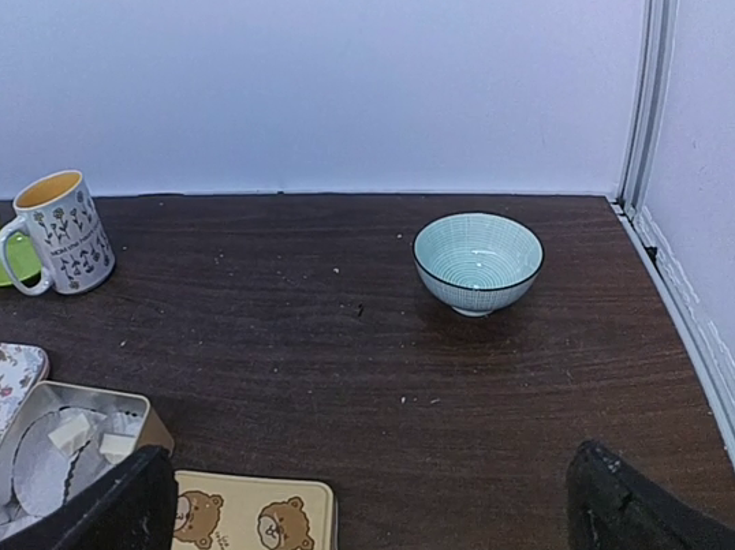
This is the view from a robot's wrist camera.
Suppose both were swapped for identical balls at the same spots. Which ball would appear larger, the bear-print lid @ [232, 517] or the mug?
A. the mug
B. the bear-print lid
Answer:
B. the bear-print lid
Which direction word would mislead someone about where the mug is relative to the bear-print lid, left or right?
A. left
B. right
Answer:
B. right
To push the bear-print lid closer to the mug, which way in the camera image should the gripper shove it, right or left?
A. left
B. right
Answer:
A. left
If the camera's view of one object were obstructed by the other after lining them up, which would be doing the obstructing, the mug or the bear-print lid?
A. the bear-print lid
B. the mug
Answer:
A. the bear-print lid
